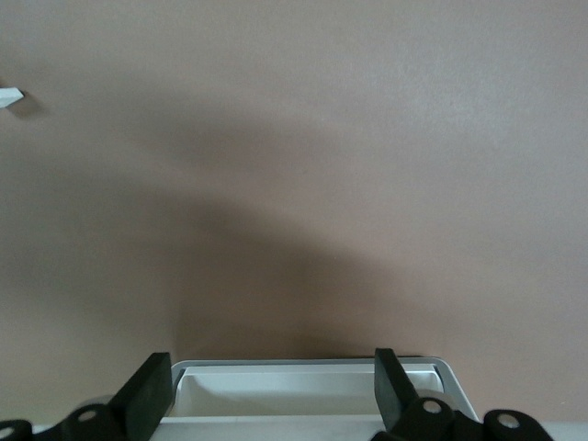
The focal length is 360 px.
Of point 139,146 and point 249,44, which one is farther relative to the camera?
point 139,146

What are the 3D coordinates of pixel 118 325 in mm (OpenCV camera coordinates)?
(-184, 104, 363)

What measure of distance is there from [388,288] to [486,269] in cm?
9.2

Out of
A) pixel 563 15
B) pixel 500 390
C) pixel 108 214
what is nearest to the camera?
pixel 563 15

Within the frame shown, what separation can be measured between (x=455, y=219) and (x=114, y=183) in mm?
303

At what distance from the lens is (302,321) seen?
35.4 cm

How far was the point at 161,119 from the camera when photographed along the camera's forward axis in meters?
0.29

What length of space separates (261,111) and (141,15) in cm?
11.5

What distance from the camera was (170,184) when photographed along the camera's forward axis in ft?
1.02

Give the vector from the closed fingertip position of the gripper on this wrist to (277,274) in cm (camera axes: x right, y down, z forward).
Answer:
(-0.8, -1.5, 17.3)

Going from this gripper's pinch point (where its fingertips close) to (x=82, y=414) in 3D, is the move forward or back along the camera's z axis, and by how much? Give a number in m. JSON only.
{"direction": "back", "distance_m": 0.060}

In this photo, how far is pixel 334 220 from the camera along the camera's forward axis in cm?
31.8

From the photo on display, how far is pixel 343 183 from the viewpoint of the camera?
0.31 meters

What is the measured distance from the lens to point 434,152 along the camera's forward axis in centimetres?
29.6

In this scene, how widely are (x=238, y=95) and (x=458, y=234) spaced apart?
0.740 ft

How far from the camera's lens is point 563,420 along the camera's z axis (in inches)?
14.99

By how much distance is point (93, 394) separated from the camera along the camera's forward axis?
395 millimetres

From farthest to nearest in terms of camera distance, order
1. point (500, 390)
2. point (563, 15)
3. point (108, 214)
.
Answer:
point (500, 390) → point (108, 214) → point (563, 15)

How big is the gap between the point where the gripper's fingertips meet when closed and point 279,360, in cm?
21.9

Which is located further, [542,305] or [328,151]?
[542,305]

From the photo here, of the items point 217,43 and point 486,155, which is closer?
point 217,43

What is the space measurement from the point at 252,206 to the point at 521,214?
237mm

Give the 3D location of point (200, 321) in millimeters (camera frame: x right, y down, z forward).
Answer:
(-97, 97, 358)

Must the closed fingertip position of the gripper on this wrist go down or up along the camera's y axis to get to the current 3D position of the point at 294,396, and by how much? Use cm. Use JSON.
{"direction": "down", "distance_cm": 10.9}

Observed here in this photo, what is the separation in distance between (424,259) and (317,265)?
98 mm

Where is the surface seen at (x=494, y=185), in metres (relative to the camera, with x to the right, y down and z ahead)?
(0.169, -0.034, 0.302)

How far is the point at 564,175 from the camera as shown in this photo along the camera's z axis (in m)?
0.30
